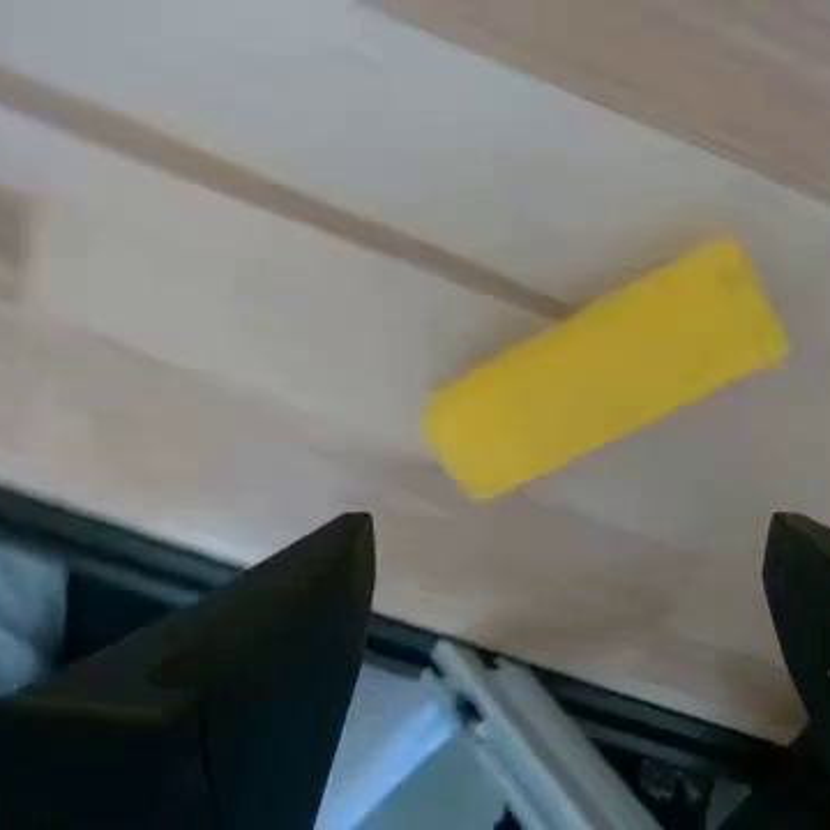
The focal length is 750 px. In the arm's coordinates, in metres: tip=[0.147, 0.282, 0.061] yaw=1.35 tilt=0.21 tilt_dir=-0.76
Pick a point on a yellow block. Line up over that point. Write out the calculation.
Yellow block: at (681, 333)
Spot straight below the gripper: (581, 369)
Offset right in the picture ≈ 0.020 m
Offset up in the picture ≈ 0.009 m
Picture right, in the arm's axes = (cos(yaw), sin(yaw)) = (cos(1.35), sin(1.35)) = (0.219, 0.976)
Picture up, in the arm's axes = (-sin(yaw), cos(yaw)) = (-0.976, 0.219)
Move = offset right · picture right + offset up · picture up = 0.020 · (0.219, 0.976) + 0.009 · (-0.976, 0.219) = (-0.004, 0.021) m
New position = tip + move = (0.147, 0.282) + (-0.004, 0.021) = (0.143, 0.303) m
Length of the move = √((-0.004)² + 0.021²) = 0.021 m
Lined up before moving (within 0.02 m)? 0.021 ≥ 0.02, so no
